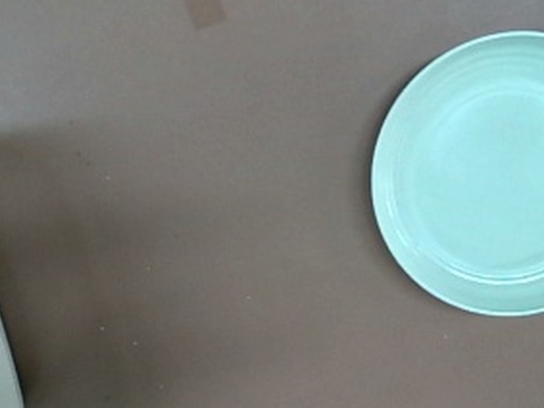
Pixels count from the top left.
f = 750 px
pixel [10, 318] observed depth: 0.575 metres.
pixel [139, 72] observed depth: 0.533 metres.
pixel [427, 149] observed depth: 0.522 metres.
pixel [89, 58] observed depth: 0.534 metres.
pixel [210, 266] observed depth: 0.558 metres.
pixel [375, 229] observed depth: 0.545 metres.
